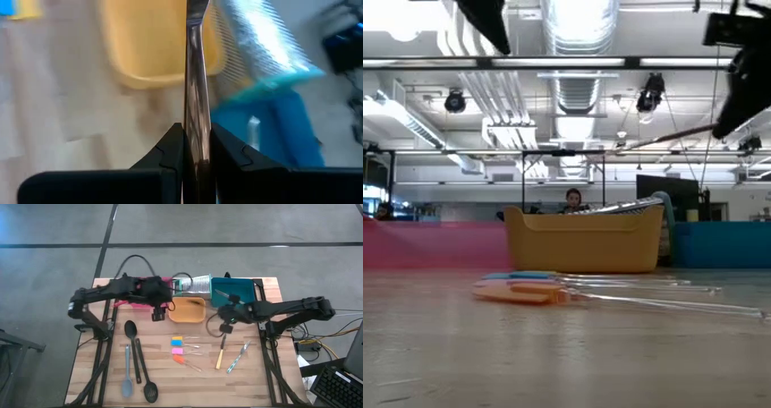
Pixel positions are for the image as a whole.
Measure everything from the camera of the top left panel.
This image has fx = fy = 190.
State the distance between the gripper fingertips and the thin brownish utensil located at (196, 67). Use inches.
approximately 1.5 inches

